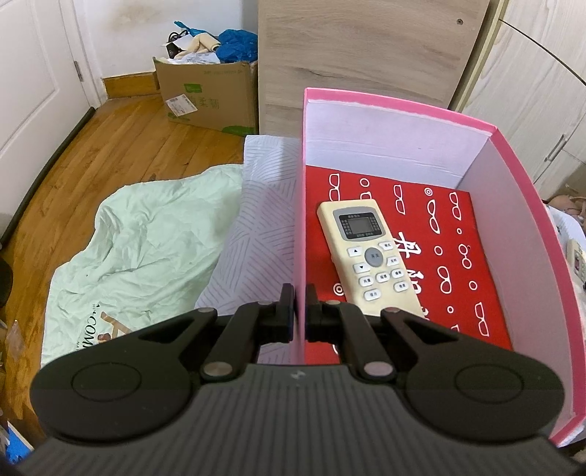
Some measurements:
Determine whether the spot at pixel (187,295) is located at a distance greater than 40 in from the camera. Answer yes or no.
No.

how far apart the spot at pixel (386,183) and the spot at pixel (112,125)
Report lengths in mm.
Roughly 1083 mm.

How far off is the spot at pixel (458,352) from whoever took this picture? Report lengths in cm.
Roughly 6.0 cm.

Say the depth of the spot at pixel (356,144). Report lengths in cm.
Roughly 25.3 cm.

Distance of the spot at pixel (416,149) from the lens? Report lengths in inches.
Roughly 9.8 in.

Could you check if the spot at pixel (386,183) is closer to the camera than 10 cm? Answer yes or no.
No.

